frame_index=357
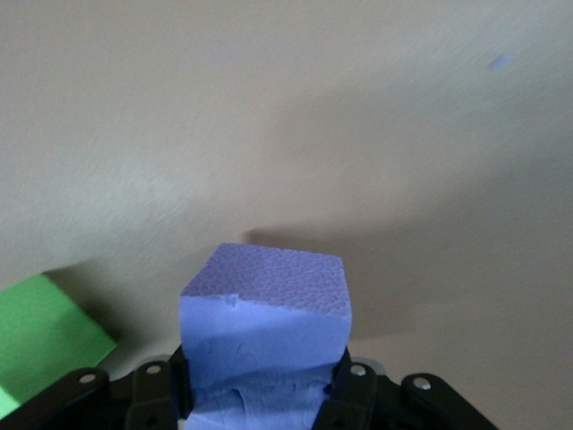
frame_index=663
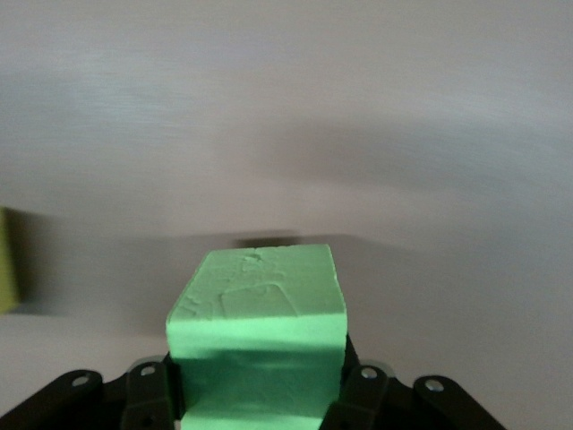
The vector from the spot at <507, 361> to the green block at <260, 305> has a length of 18.8 cm.
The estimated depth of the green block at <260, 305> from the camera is 11.9 cm.
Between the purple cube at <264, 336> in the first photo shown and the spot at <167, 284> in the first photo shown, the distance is 10.3 cm.
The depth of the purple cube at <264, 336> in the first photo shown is 11.2 cm.
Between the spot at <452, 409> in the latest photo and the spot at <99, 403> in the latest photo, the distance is 10.3 cm.
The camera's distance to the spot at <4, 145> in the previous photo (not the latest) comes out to 18.5 cm.
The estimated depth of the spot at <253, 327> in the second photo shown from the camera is 11.3 cm.
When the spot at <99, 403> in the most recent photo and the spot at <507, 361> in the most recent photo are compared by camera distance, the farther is the spot at <507, 361> in the most recent photo.
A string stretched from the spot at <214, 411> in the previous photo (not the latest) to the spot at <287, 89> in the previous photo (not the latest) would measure 14.5 cm.
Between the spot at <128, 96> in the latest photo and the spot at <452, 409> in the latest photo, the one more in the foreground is the spot at <452, 409> in the latest photo.
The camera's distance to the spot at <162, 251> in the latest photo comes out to 19.4 cm.
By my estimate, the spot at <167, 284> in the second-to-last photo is 19.6 cm from the camera.
